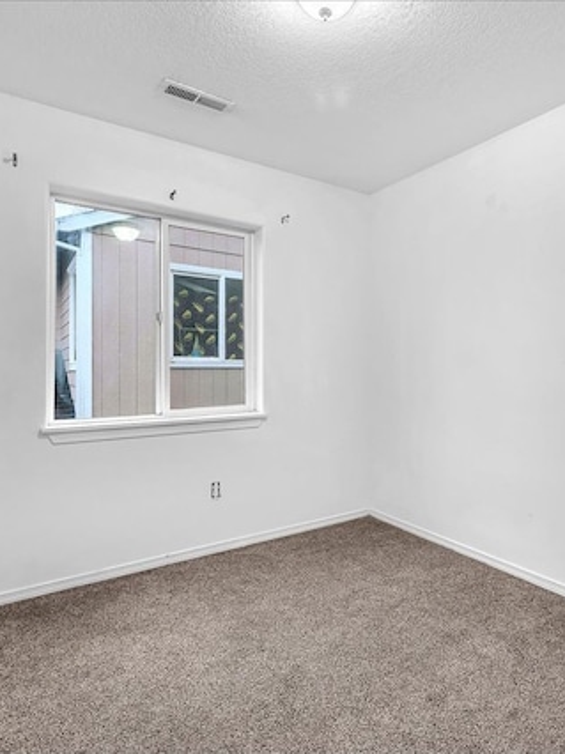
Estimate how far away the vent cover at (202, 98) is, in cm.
255.9
